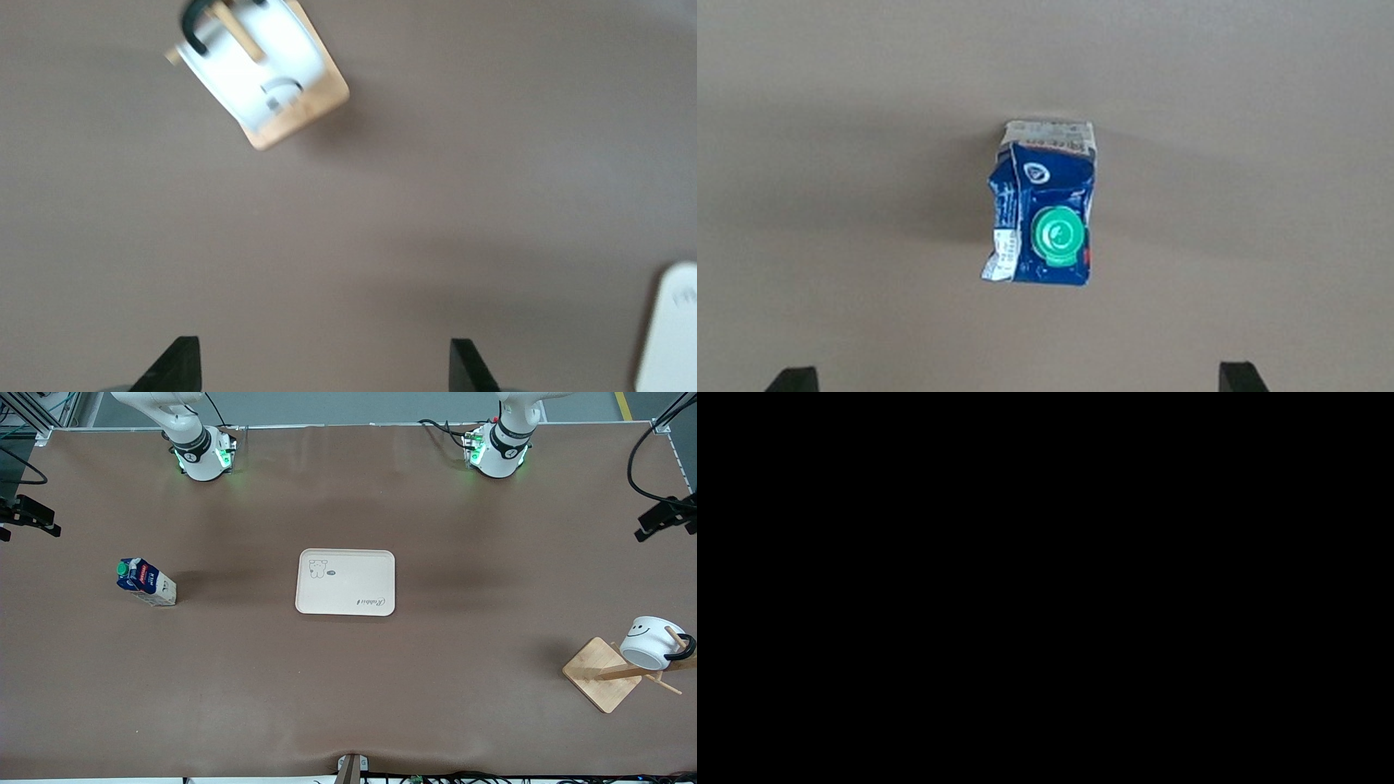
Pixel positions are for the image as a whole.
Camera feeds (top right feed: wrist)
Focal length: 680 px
How much farther forward along the approach axis is the milk at (1042, 207) than the fingertips in inches? Leave out the unit.

9.8

Verify: TCP axis passes within 2 inches of the milk at (1042, 207).

Yep

